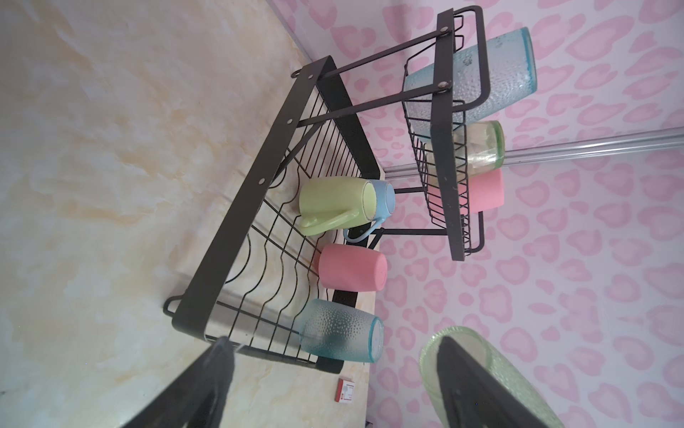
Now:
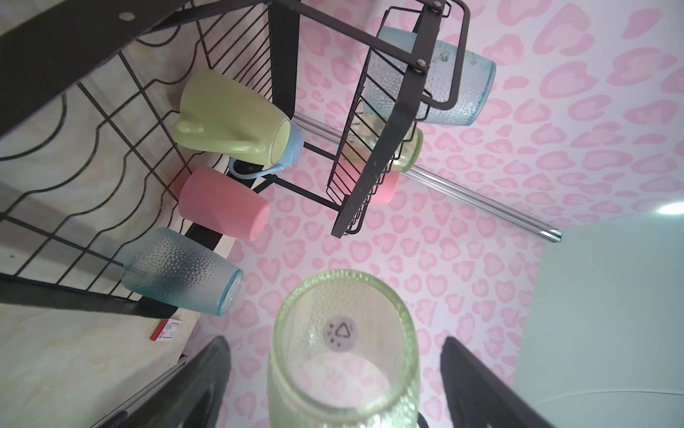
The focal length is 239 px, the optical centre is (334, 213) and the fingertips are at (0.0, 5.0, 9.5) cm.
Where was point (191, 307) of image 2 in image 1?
[351, 358]
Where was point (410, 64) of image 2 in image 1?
[433, 92]
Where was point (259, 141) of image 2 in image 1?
[352, 208]
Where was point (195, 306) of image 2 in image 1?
[353, 356]
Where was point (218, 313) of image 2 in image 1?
[371, 359]
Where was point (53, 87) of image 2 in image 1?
[243, 232]
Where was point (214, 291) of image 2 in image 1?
[364, 341]
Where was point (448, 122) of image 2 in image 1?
[509, 102]
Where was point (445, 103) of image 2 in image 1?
[478, 99]
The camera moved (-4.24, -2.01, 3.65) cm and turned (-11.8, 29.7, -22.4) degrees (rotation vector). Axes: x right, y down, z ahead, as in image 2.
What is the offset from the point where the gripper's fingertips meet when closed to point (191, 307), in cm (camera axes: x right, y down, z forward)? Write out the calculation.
Match in image 1: (351, 358)
Lens distortion: small, but non-square pixels can throw off triangulation
Depth ≈ 28.7 cm
Right of the camera ≈ -17.1 cm
Down from the camera ≈ 10.6 cm
From the fingertips = (right, down, depth) − fingertips = (-17.1, 10.6, 28.7) − (0.0, 5.0, 9.5) = (-17.1, 5.6, 19.2) cm
Between the fingers? no
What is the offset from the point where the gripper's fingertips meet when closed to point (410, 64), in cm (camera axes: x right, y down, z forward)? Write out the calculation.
Match in image 1: (433, 92)
Lens distortion: small, but non-square pixels can throw off triangulation
Depth ≈ 19.5 cm
Right of the camera ≈ 6.2 cm
Down from the camera ≈ -11.4 cm
From the fingertips = (right, down, depth) − fingertips = (6.2, -11.4, 19.5) − (0.0, 5.0, 9.5) = (6.2, -16.4, 10.0) cm
Between the fingers? no
